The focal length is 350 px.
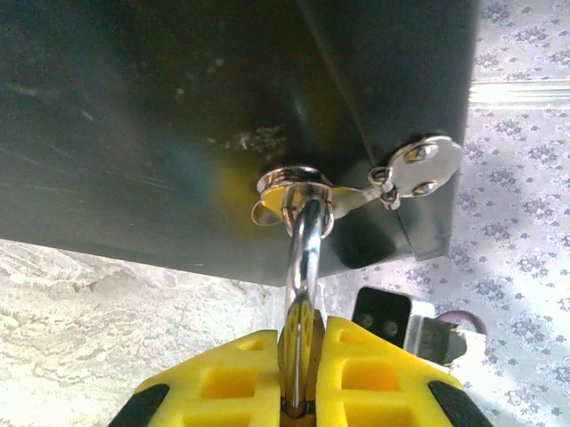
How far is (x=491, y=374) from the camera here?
571mm

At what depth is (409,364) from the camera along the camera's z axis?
2.72 inches

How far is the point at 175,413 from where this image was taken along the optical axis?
0.185 feet

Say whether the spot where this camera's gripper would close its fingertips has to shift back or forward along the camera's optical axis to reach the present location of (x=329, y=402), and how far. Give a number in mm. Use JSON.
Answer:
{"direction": "back", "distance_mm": 34}

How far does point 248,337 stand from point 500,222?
2.294ft

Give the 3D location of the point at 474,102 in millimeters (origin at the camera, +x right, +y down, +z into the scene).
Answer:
(406, -236, 735)

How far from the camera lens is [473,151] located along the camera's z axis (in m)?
0.708

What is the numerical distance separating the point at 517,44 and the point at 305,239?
2.412 ft

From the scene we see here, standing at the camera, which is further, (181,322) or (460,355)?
(181,322)

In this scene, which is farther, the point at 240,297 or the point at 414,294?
the point at 414,294

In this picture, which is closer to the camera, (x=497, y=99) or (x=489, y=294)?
(x=489, y=294)

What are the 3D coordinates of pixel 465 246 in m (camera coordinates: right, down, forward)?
(0.342, 0.062, 0.652)

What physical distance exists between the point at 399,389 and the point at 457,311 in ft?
2.077

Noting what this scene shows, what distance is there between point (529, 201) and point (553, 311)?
19.8cm

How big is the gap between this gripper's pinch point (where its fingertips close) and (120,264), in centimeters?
12.3

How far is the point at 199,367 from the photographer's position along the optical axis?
69 mm

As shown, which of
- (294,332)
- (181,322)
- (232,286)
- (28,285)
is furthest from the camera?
(232,286)

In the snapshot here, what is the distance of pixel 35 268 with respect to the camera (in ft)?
0.464

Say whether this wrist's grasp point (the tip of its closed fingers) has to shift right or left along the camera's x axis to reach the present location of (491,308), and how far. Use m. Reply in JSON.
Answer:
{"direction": "right", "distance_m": 0.360}

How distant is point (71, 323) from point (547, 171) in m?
0.780

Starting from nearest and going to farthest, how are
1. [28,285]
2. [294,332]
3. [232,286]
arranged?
[294,332], [28,285], [232,286]

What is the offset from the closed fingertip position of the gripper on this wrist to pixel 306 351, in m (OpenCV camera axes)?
(0.003, -0.007, -0.023)

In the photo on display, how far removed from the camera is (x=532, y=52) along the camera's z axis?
616 mm

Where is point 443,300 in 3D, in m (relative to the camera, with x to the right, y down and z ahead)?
(0.292, 0.158, 0.633)

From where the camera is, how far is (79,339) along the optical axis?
0.165 metres

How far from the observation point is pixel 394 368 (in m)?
0.070

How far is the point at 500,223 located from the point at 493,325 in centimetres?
18.6
